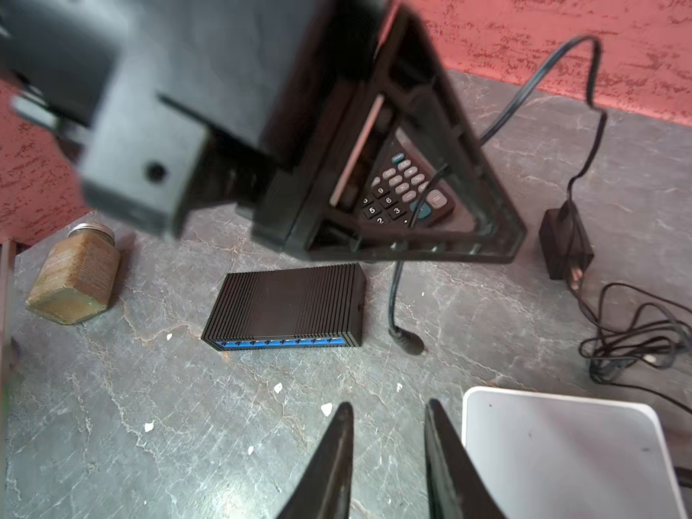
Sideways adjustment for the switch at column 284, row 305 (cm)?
left by 8.8 cm
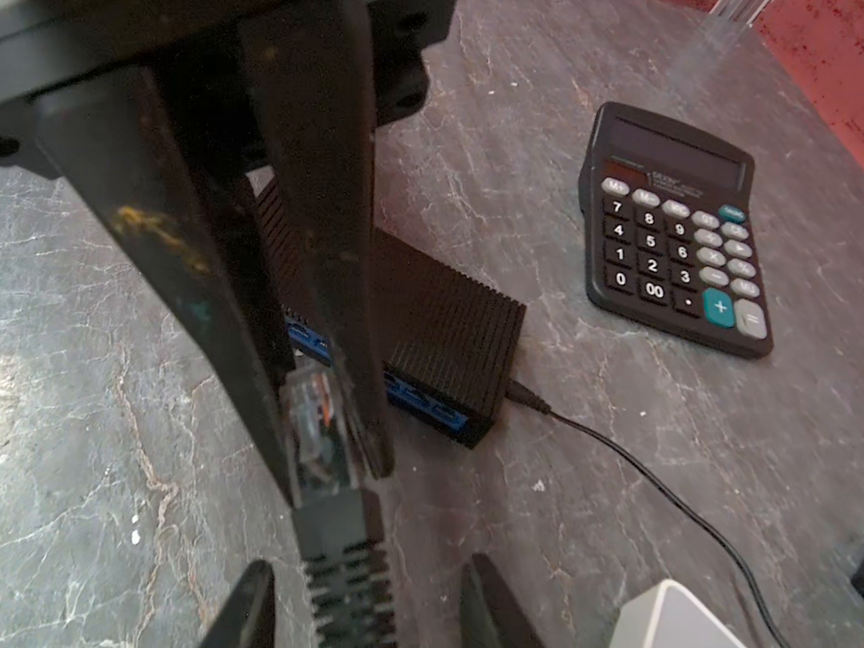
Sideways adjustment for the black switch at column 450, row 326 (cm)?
right by 4.4 cm
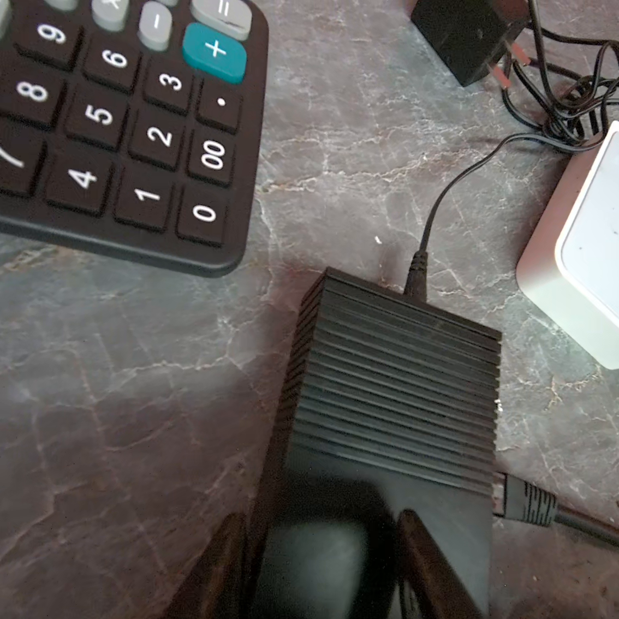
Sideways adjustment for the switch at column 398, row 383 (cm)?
right by 2.4 cm
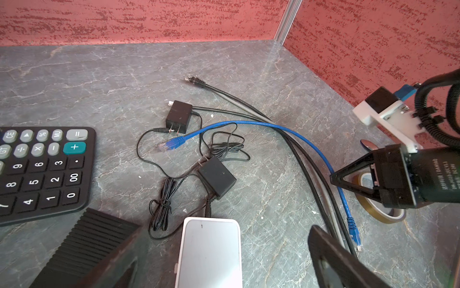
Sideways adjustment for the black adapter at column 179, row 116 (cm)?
left by 8.2 cm
